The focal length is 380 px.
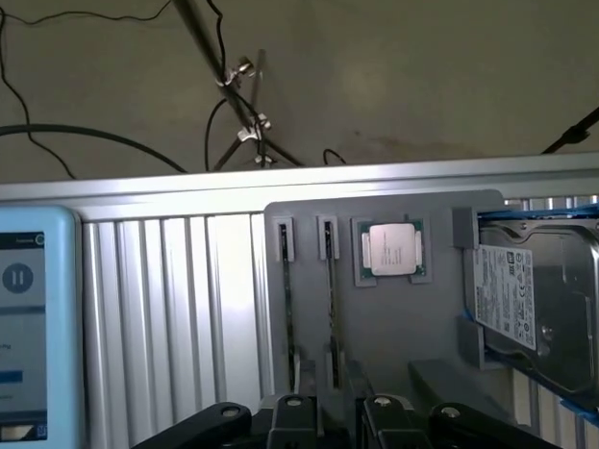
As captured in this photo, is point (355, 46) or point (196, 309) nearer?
point (196, 309)

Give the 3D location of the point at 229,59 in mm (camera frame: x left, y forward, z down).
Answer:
(218, 1178, -514)

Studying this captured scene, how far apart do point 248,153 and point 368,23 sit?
0.577 metres

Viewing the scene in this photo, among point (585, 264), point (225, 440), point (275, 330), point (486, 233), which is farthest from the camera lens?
point (275, 330)

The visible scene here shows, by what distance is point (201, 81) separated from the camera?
1169 millimetres

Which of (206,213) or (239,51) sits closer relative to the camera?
(206,213)

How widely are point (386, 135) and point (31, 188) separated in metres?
1.033

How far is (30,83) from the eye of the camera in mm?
1162

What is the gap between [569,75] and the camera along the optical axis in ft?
3.963

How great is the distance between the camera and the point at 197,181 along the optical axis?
0.330m

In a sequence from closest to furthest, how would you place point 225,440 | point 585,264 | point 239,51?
point 225,440 → point 585,264 → point 239,51

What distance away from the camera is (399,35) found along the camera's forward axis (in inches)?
47.19

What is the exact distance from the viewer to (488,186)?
0.335m

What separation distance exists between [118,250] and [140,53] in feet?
3.484

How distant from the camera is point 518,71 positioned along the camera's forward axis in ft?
3.953

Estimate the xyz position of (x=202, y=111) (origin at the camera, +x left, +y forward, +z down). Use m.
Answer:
(0.299, 1.165, -0.349)

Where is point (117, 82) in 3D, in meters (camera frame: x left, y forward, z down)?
(0.562, 1.165, -0.440)

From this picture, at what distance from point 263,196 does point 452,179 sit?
0.167 m

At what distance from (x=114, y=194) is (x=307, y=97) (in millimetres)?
949

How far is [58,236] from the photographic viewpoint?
0.964 feet

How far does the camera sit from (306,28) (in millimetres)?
1189

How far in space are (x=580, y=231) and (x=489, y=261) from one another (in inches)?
3.46

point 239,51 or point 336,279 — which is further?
point 239,51
